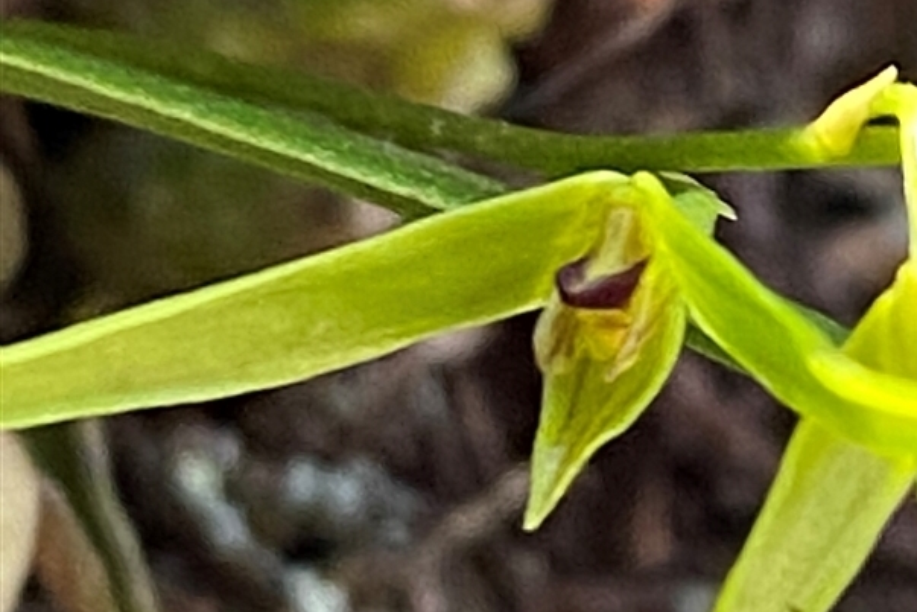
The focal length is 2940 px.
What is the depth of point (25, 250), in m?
0.132
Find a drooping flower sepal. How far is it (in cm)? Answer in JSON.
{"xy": [601, 349], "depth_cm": 9.2}
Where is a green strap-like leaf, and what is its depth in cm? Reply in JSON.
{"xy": [111, 580], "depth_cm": 12.9}
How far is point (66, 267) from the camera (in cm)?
13.3
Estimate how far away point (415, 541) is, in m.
0.167
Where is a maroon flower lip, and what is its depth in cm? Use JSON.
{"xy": [598, 286], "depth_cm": 9.1}
